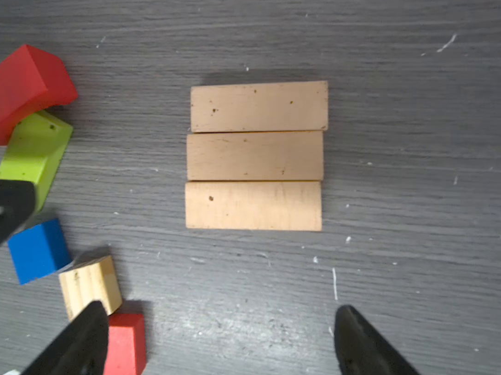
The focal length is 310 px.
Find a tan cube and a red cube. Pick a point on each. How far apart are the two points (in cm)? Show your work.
Tan cube: pixel (88, 283), depth ≈ 18.5 cm
Red cube: pixel (134, 358), depth ≈ 17.9 cm
Offset across the image ≈ 4.8 cm
Depth offset = 18.5 - 17.9 = 0.6 cm
Total distance = √(offset across the image² + depth offset²) = √(4.8² + 0.6²) = 4.8 cm
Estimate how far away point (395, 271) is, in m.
0.166
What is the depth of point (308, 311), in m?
0.175
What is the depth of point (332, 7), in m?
0.170
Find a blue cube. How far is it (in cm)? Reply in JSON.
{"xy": [38, 249], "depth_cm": 19.2}
